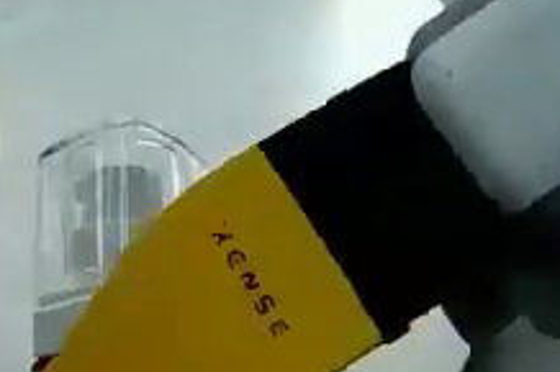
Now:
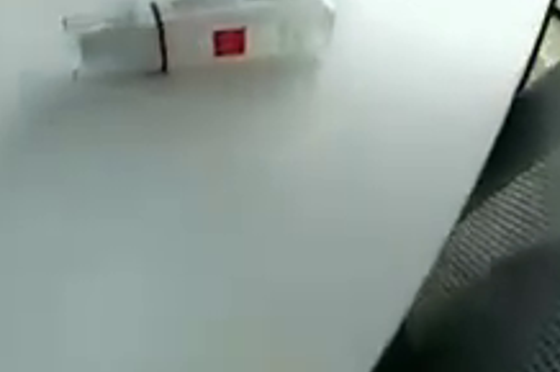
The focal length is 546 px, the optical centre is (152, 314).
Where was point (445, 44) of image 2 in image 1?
hidden
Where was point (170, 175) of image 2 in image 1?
out of view
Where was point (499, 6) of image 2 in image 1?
hidden
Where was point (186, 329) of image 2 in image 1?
out of view
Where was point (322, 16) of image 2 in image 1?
hidden
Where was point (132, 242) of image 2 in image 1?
out of view
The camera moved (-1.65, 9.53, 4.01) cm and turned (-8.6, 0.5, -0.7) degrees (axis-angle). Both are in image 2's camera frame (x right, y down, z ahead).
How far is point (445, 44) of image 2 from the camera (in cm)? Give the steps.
Match in image 1: hidden, so can't triangulate
Estimated depth ≈ 23.6 cm
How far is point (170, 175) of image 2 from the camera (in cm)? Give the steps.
Match in image 1: out of view, so can't triangulate
Estimated depth ≈ 19.7 cm
